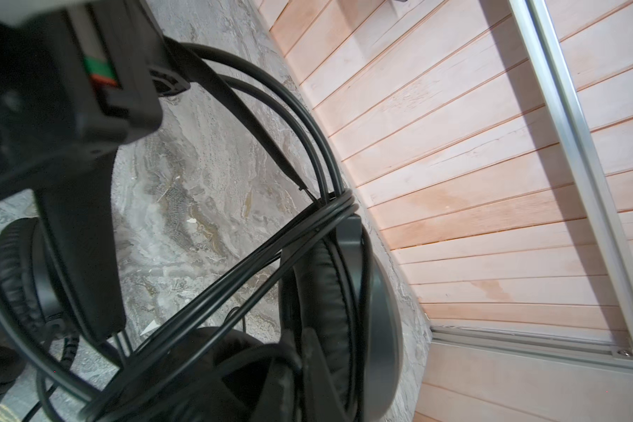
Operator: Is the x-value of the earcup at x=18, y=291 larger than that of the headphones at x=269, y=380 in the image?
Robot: no
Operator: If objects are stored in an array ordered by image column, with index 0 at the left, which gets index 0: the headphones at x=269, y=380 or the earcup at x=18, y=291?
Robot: the earcup
